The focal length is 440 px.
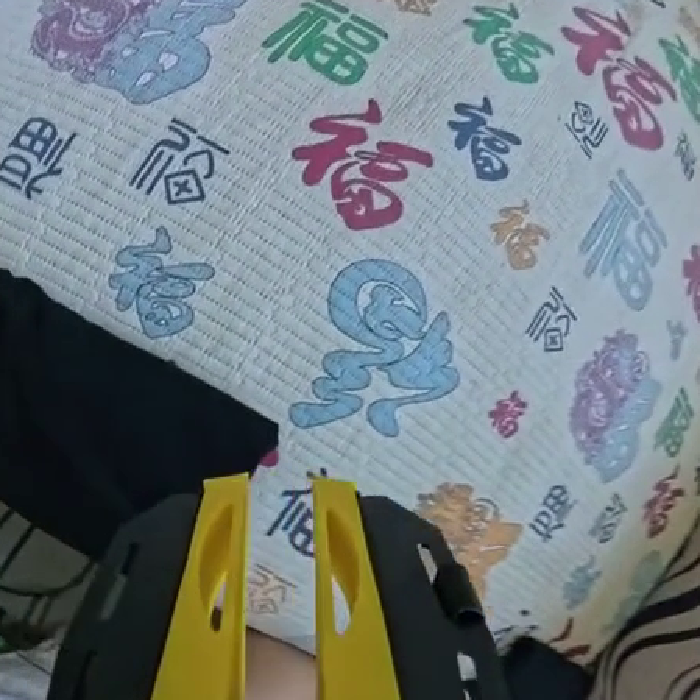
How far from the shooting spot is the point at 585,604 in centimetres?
52.5

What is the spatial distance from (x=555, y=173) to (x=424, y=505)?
1.214 feet

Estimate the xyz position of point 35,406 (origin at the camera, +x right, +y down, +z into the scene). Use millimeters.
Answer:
(-237, 28, 277)

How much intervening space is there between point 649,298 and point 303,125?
1.437 feet

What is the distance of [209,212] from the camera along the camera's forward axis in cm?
34.0

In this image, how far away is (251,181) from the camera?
0.349 metres

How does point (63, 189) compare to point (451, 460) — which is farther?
point (451, 460)

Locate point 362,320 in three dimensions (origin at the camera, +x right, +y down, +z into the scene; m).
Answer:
(0.011, -0.026, 0.382)

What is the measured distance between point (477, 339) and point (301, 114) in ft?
0.821

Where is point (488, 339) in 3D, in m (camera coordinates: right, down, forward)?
(0.132, -0.015, 0.421)

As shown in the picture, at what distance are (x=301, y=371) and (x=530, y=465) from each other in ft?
0.890

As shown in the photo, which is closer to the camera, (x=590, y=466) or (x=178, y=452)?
(x=178, y=452)

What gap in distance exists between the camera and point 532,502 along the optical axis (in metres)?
0.459

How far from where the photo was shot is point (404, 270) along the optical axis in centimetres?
39.0

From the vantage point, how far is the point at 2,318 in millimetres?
269

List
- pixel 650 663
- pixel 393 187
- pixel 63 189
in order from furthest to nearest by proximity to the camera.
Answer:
pixel 650 663
pixel 393 187
pixel 63 189

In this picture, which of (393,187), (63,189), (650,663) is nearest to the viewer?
(63,189)

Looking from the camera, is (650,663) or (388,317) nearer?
(388,317)

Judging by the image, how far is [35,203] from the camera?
11.73 inches

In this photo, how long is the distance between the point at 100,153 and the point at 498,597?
0.615 metres

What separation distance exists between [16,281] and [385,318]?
0.986ft

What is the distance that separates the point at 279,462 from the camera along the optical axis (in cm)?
36.8

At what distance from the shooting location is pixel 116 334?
0.323m
